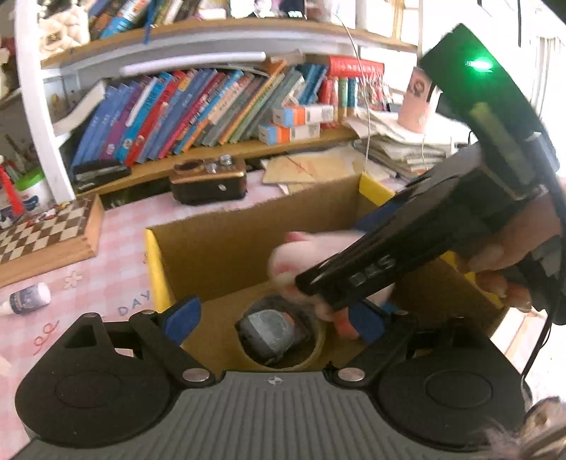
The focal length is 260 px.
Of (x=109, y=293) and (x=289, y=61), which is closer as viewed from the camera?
(x=109, y=293)

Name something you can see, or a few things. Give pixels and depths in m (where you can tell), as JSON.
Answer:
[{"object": "cardboard box", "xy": [219, 248], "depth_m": 0.253}, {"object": "white bottle", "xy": [27, 299]}, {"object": "wooden chessboard", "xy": [42, 234]}, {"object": "small brown radio", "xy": [209, 180], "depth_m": 0.427}, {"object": "grey toy car", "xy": [271, 336], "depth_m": 0.193}]

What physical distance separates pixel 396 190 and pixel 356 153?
0.557ft

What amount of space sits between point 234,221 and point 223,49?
506mm

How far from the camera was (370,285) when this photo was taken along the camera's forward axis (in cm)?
11.2

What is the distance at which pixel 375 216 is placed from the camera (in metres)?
0.219

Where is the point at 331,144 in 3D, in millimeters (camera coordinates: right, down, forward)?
(147, -227, 625)

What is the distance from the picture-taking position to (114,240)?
38.3 centimetres

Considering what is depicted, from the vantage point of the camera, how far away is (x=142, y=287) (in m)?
0.309

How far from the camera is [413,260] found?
103 mm

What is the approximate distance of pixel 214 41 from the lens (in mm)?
478

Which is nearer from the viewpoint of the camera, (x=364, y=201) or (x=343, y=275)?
(x=343, y=275)

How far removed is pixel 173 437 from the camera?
0.125ft

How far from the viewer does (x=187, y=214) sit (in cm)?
43.4

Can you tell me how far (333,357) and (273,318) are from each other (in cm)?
7.9

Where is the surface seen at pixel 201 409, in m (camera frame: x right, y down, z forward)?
(-0.016, 0.038, 0.047)

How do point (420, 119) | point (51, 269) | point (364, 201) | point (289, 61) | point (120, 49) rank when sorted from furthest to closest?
point (289, 61) → point (420, 119) → point (120, 49) → point (51, 269) → point (364, 201)

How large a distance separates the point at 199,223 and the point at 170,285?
74mm
